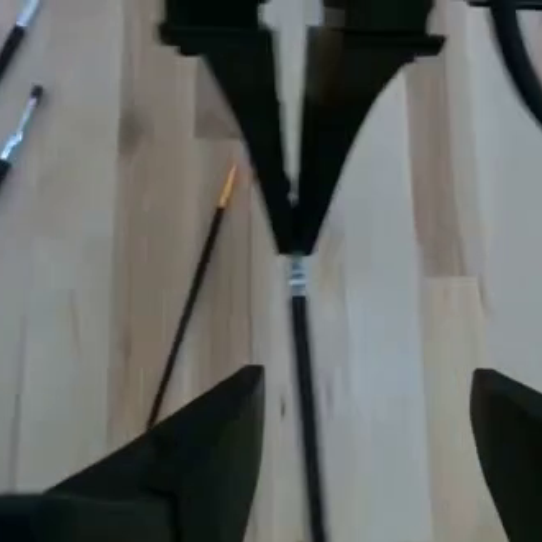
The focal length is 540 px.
What move in the plane normal to the approach direction makes the tool tip face the silver ferrule at pixel <17, 137> head-on in cm? Use a full sentence.
For the TCP to aim directly at the silver ferrule at pixel <17, 137>, the required in-plane correction is 18.2cm to the left and 3.5cm up.
pointing at the thin dark paintbrush at pixel <2, 165>: required horizontal and vertical move
Measure in cm. Use a full sentence.
The gripper is lined up with the thin dark paintbrush at pixel <2, 165> once it moves 18.6cm to the left and 2.1cm up.
How far forward is the silver ferrule at pixel <17, 137>, measured from the fingertips along where the gripper points in cm? Use a full sentence.
The forward distance from the fingertips along the approach axis to the silver ferrule at pixel <17, 137> is 21.7cm.
How far is the thin dark paintbrush at pixel <2, 165> in front of your fingers, counting only the gripper's forward direction in cm? Use a full sentence.
Moving straight along its axis, the tool tip reaches the level of the thin dark paintbrush at pixel <2, 165> after 20.5cm.
